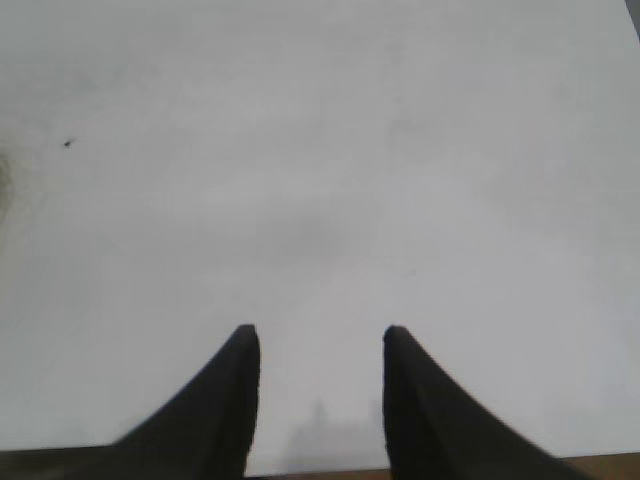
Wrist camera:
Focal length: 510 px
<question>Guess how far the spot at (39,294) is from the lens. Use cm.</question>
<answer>32.5 cm.</answer>
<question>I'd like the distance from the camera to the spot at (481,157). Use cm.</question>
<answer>36.4 cm.</answer>
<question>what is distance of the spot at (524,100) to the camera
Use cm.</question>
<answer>39.1 cm.</answer>
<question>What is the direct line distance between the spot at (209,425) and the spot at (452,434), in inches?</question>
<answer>1.4 in.</answer>
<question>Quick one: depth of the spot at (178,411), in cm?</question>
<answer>8.2 cm.</answer>
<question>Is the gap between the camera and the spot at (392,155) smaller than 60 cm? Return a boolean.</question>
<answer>True</answer>
